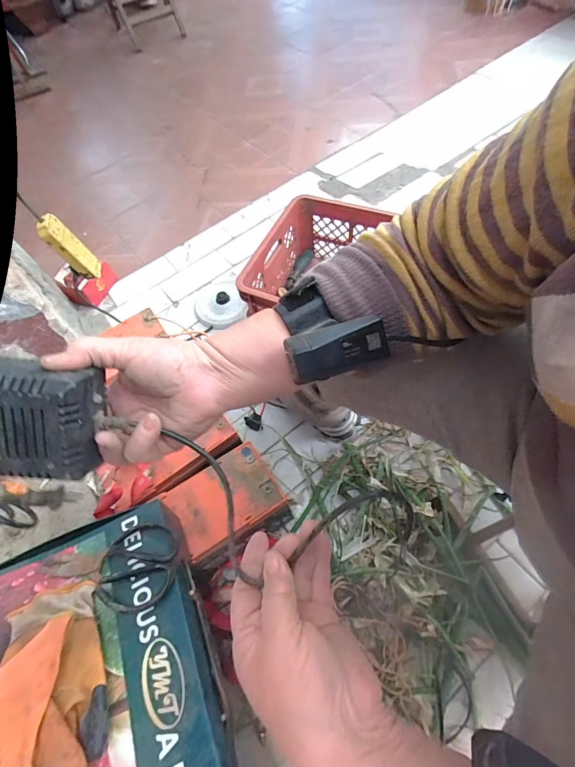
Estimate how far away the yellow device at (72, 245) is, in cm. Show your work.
Edge pixels: (41, 219), (99, 278)
Actual size ≈ 18.2 cm
Apparent size = sqrt((99 - 41)^2 + (278 - 219)^2) = 83 px
Focal length ≈ 360 px
Depth = focal length * actual size / apparent size = 360 * 18.2 / 83 = 78.9 cm
